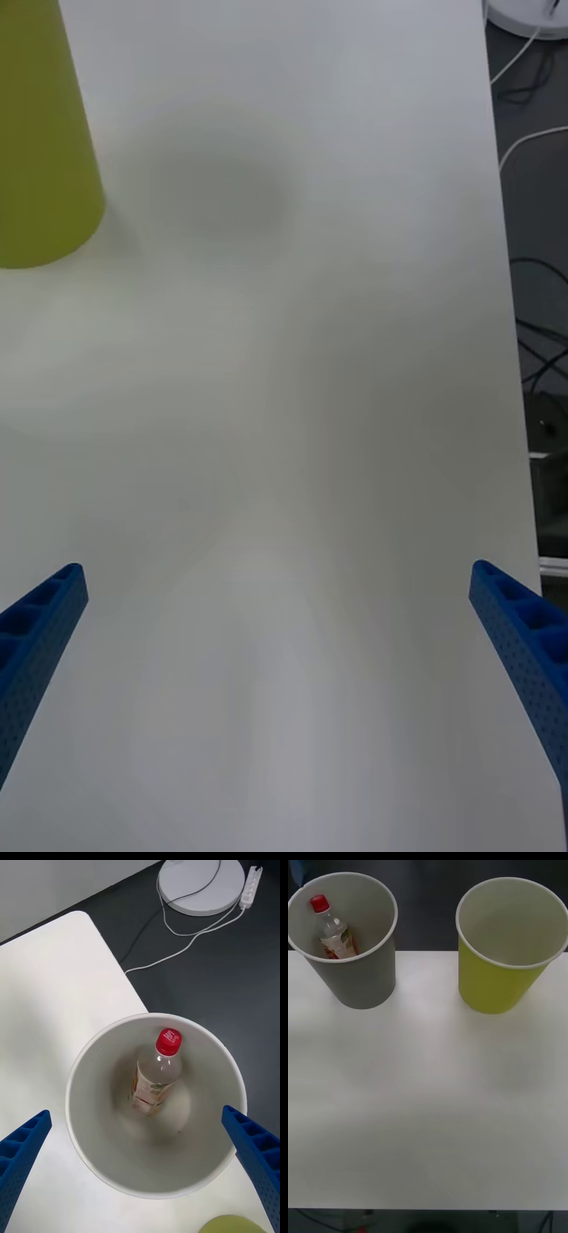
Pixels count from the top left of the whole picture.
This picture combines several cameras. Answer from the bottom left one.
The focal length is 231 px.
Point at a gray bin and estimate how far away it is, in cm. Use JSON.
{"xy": [105, 1151], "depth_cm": 29.4}
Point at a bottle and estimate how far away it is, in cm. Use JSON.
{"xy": [156, 1079], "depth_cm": 33.1}
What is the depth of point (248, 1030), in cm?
124.1
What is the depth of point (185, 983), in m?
1.35
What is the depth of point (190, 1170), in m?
0.27
